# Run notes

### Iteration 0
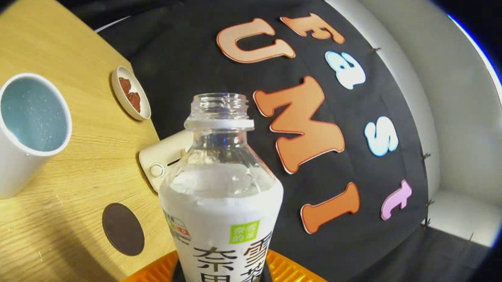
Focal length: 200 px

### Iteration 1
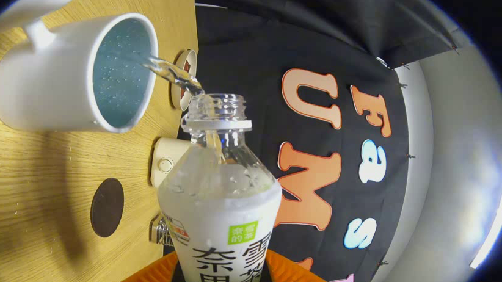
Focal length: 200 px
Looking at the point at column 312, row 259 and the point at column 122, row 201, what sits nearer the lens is the point at column 122, row 201.
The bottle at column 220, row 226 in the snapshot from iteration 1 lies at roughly 3 inches from the camera.
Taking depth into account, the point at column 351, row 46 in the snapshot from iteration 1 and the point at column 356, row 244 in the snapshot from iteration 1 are 50 inches apart.
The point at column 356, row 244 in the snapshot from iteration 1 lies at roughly 29 inches from the camera.
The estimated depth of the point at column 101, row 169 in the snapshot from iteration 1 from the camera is 8 inches.
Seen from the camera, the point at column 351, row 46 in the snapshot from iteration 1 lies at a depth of 40 inches.
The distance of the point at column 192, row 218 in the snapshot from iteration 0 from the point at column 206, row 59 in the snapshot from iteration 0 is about 31 inches.
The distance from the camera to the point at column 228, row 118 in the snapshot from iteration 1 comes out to 3 inches.
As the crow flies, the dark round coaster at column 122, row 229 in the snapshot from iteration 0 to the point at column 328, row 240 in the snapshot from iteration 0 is 30 inches.
